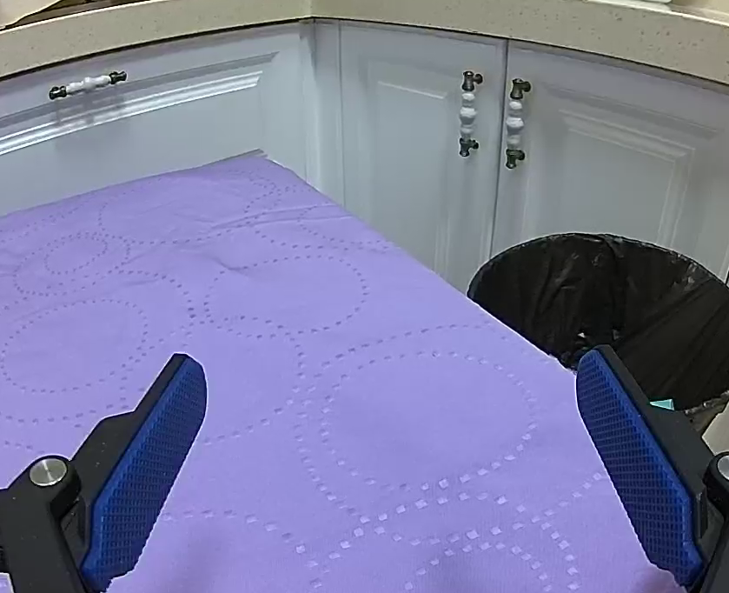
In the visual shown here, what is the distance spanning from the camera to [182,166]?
81.4cm

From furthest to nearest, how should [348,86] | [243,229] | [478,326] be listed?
[348,86]
[243,229]
[478,326]

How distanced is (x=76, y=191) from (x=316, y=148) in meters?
0.458

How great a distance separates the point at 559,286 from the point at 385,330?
323mm

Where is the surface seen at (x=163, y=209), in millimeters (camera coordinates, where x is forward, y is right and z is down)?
(449, -180, -73)

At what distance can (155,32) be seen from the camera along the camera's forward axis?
66.5 centimetres

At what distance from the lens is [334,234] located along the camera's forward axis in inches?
16.07

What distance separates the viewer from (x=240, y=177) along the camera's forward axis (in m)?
0.509

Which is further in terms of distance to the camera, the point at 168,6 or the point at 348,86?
the point at 348,86

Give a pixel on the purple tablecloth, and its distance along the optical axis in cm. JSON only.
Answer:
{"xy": [122, 349], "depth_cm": 29.7}

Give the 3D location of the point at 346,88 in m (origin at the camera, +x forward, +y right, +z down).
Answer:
(0.864, -0.033, -0.354)

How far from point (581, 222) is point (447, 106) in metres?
0.253

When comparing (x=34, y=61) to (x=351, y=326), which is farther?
(x=34, y=61)

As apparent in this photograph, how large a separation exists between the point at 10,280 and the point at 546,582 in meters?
0.408

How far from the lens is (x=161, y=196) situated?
1.549ft

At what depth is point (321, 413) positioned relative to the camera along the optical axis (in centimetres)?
25.9

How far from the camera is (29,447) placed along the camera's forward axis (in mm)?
230

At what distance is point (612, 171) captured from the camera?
1.891 feet
